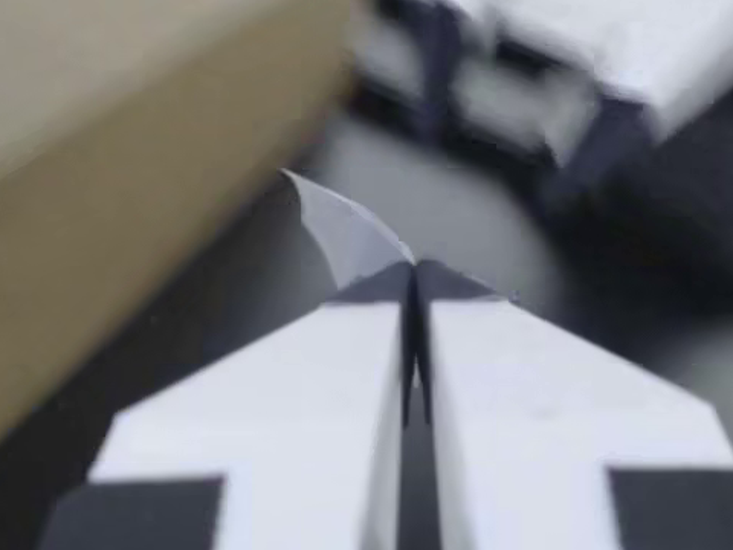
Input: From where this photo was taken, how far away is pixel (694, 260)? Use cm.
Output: 56.7 centimetres.
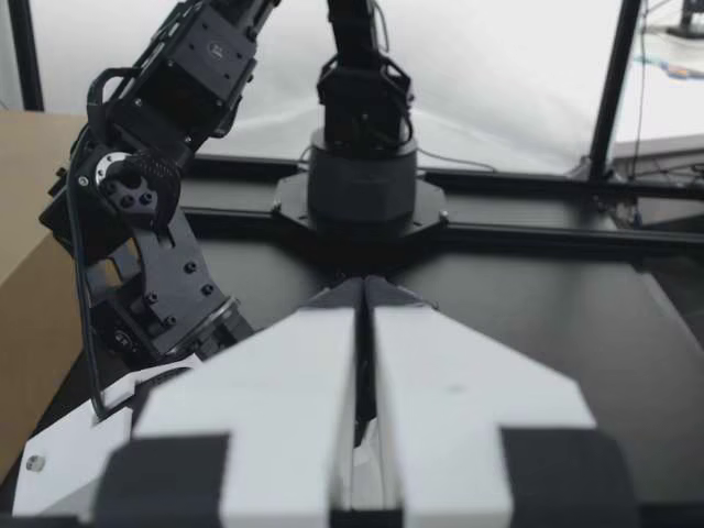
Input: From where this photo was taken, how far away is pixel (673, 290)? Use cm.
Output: 71.7 centimetres.
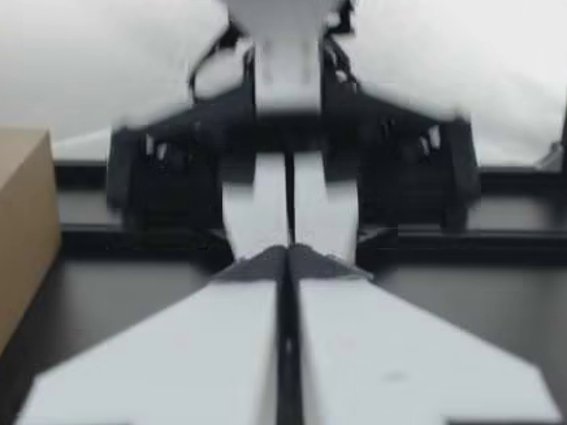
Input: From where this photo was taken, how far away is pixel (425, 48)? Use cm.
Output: 97.1 centimetres.
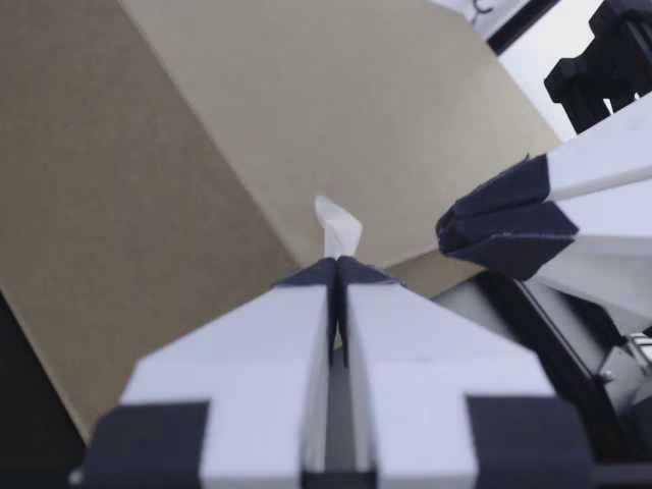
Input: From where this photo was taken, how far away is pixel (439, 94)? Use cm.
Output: 34.8 centimetres.
